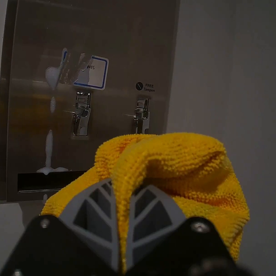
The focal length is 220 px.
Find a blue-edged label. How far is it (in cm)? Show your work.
Location: (94, 72)
Endpoints: (88, 88), (93, 55)
Span in the image = √((93 − 88)² + (88 − 55)²) = 33 px
Actual span ≈ 5.9 cm
Distance from the camera = focal length × actual span / span in the image = 220 × 5.9 / 33 = 39.3 cm
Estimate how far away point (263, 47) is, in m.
0.552
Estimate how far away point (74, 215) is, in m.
0.087
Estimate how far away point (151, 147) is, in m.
0.095
